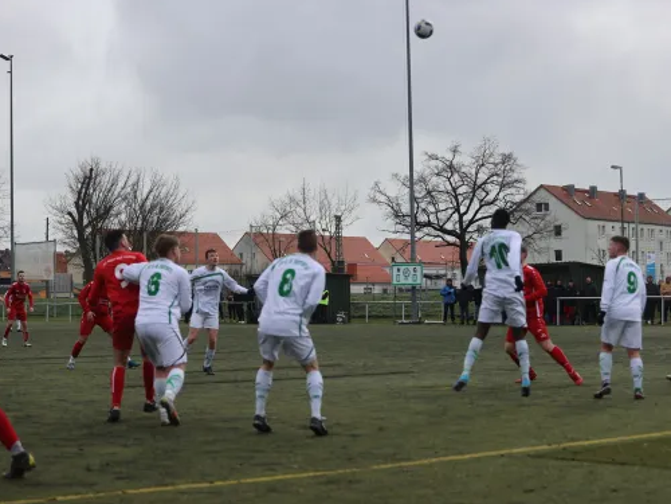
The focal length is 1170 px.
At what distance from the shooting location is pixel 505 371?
58.3 ft

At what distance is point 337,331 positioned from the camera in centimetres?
3740

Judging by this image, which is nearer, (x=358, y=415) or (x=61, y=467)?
(x=61, y=467)

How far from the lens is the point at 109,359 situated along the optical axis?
2289 cm

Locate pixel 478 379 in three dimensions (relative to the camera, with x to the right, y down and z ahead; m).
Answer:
(1.98, 1.77, 16.15)

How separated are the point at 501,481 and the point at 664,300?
35653 millimetres

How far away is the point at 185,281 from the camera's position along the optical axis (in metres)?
11.5

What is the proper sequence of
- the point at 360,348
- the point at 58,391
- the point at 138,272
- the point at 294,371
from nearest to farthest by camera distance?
the point at 138,272
the point at 58,391
the point at 294,371
the point at 360,348

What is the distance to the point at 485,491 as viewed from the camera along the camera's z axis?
721 cm

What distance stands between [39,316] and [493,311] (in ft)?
185

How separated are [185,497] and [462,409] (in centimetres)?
551

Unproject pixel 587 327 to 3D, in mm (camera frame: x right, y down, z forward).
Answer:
(8352, 2495, 38671)

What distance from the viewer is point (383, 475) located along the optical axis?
7922 millimetres

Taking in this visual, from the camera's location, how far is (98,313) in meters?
18.4

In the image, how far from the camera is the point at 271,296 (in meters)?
10.5

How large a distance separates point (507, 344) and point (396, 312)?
40.4 m

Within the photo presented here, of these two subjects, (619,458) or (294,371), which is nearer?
(619,458)

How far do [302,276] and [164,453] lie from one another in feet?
6.98

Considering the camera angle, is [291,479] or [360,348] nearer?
[291,479]

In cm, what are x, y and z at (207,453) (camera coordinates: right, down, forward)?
(-101, 158, 918)

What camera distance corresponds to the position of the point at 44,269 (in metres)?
62.4

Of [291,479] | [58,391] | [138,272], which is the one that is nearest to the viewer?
[291,479]

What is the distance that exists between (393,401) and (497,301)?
69.0 inches
